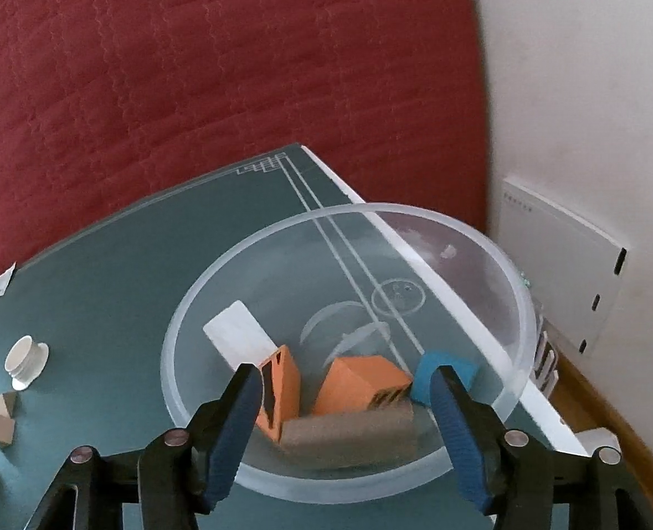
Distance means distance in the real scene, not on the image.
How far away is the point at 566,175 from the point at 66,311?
913 mm

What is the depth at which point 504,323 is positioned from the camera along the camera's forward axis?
0.589ft

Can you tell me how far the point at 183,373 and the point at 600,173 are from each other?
74.2 cm

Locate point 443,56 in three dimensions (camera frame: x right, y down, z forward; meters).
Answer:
(0.255, -0.474, 0.633)

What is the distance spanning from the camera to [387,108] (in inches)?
26.08

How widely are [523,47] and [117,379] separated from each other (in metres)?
0.881

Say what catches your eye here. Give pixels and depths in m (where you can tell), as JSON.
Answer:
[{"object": "brown sponge-like block", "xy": [348, 437], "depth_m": 0.135}, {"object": "blue block", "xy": [428, 369]}, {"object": "red bed cover", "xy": [176, 72], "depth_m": 0.502}, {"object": "bowl", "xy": [210, 294], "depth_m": 0.239}]

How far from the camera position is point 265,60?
21.33 inches

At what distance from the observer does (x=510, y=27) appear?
543 mm

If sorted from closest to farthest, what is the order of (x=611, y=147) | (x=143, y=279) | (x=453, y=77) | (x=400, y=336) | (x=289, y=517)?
(x=289, y=517) → (x=400, y=336) → (x=143, y=279) → (x=611, y=147) → (x=453, y=77)

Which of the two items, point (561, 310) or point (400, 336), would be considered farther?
point (561, 310)

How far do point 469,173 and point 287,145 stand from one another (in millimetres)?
503

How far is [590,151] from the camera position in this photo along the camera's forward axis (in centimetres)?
50.1

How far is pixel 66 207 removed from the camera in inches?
21.01

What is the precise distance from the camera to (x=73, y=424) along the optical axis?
19.4cm

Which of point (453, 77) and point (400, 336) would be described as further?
point (453, 77)

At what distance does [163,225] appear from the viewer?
1.424 feet

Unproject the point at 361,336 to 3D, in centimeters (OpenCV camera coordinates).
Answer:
(2.2, 4.6, 21.7)
